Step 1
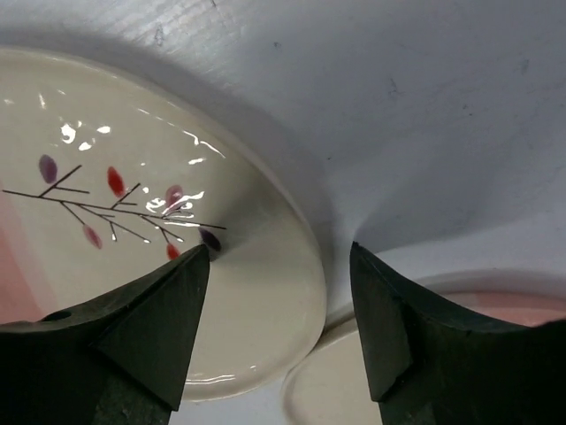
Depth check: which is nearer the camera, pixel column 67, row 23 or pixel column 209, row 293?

pixel column 67, row 23

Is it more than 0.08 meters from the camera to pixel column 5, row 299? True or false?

true

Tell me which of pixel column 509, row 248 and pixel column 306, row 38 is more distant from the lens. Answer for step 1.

pixel column 509, row 248

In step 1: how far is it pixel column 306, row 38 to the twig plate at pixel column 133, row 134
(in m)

0.069 meters

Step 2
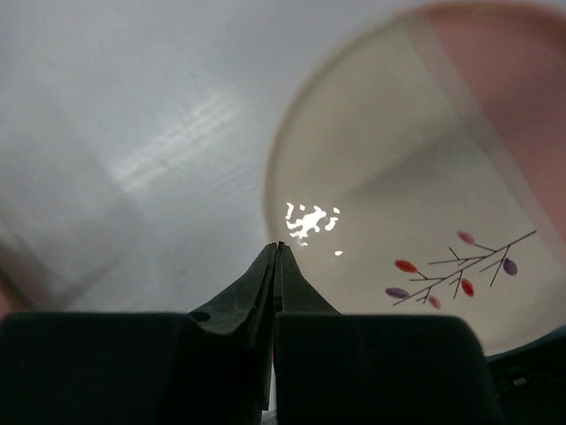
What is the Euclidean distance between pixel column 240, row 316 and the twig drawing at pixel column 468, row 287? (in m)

0.200 meters

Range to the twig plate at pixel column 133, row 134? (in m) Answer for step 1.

0.124 meters

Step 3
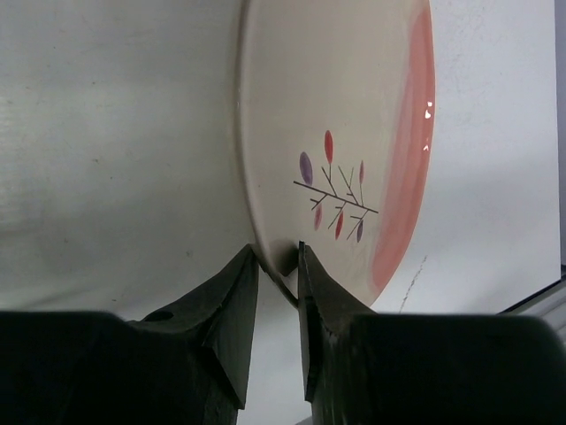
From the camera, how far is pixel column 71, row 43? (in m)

0.165 meters

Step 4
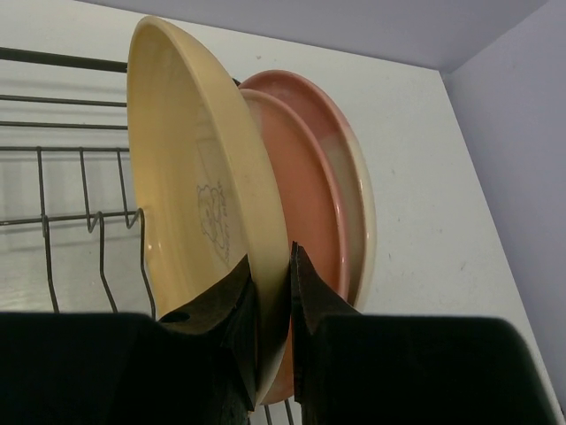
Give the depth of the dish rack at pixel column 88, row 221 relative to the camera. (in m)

0.298 meters

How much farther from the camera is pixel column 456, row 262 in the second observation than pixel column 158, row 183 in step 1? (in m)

0.087 meters

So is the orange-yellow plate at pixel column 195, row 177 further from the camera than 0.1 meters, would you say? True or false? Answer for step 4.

true

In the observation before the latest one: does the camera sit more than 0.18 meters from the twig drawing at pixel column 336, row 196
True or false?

true

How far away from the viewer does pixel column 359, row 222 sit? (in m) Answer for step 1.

0.142 meters

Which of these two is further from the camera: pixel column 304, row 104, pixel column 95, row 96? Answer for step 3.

pixel column 304, row 104

